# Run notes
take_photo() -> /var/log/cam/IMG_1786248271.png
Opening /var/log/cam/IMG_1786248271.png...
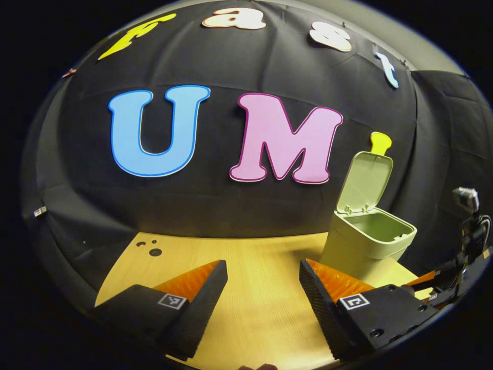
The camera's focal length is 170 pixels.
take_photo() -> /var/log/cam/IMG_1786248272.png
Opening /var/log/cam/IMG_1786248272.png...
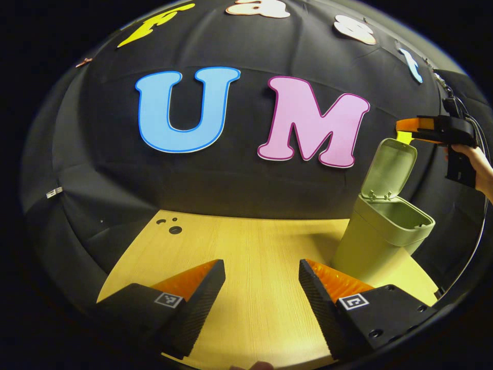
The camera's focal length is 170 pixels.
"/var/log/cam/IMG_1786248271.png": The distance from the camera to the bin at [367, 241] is 24.7 cm.
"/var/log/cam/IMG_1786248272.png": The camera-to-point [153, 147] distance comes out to 46.6 cm.
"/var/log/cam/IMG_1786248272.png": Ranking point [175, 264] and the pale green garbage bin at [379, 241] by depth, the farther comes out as point [175, 264].
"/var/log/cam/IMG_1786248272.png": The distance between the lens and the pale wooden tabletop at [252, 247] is 51.8 cm.
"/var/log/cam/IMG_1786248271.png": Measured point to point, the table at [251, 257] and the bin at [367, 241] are 41.1 cm apart.
